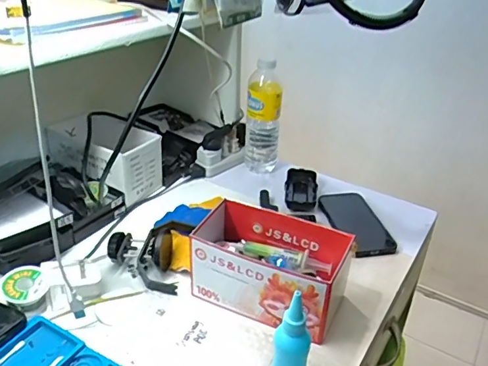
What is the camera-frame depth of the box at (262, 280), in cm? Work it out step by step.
Edges: (190, 239), (344, 290)
True span parallel to the image plane ≈ 19.5 cm
Span in the image = √((344 - 190)² + (290 - 239)²) = 162 px
Focal length ≈ 460 px
Distance = focal length × true span / span in the image = 460 × 19.5 / 162 = 55.4 cm
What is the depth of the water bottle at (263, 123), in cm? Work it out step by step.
Edges: (267, 59), (260, 173)
True span parallel to the image plane ≈ 20.2 cm
Span in the image = √((267 - 260)² + (173 - 59)²) = 114 px
Distance = focal length × true span / span in the image = 460 × 20.2 / 114 = 81.5 cm
